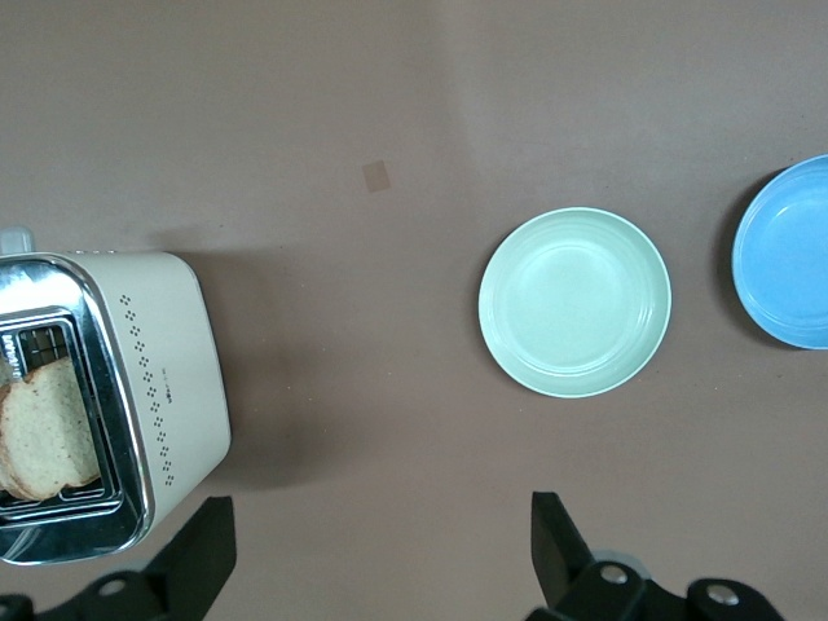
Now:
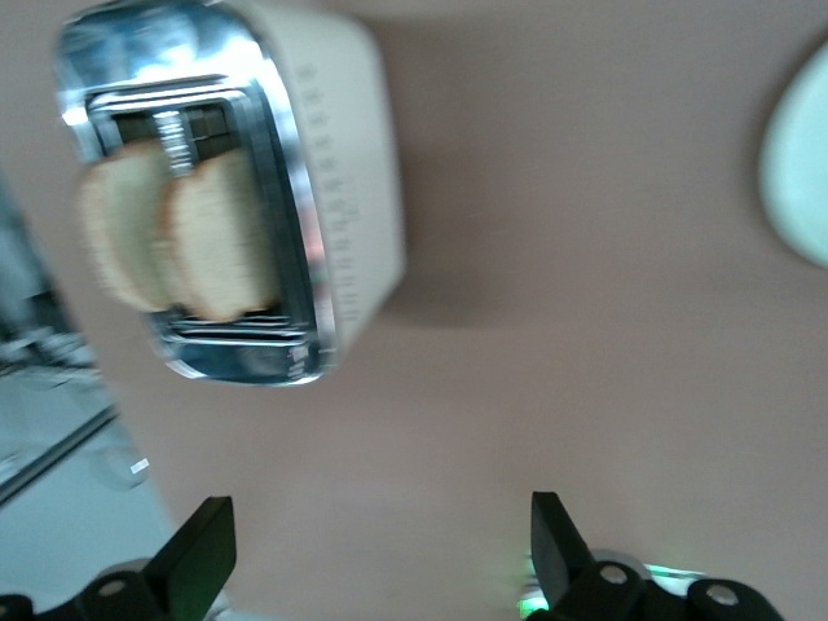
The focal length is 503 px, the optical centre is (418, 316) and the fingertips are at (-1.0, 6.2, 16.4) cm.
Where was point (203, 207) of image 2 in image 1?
[29, 404]
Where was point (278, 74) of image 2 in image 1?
[96, 304]
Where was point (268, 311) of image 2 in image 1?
[88, 485]
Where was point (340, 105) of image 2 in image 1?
[155, 319]
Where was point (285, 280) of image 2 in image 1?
[101, 456]
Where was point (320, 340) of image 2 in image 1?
[136, 505]
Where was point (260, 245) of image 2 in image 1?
[83, 430]
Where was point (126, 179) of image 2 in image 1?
out of view
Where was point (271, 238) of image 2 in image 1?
[91, 424]
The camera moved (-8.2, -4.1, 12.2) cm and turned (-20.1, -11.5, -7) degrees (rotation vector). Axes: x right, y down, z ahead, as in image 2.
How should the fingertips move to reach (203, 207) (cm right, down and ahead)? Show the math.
Match in image 1: (29, 404)
Lens distortion: small, but the shift is too small to rely on once the turn is undone
Estimated depth ≈ 28.9 cm
Right of the camera = (x - centre x) * depth / focal length = (203 - 418) * 28.9 / 503 = -12.4 cm
Down from the camera = (y - centre y) * depth / focal length = (207 - 316) * 28.9 / 503 = -6.3 cm
From the fingertips = (right, down, depth) - fingertips = (-12.4, -6.3, 28.9) - (-1.0, 6.2, 16.4) = (-11.4, -12.5, 12.5) cm
Between the fingers? no
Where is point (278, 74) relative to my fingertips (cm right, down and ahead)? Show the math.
Match in image 1: (96, 304)
Lens distortion: too large to triangulate
Estimated depth ≈ 26.3 cm
Right of the camera ≈ -7.4 cm
Down from the camera ≈ -12.8 cm
From the fingertips = (right, down, depth) - fingertips = (-7.4, -12.8, 26.3) - (-1.0, 6.2, 16.4) = (-6.4, -19.0, 9.9) cm
Between the fingers? no
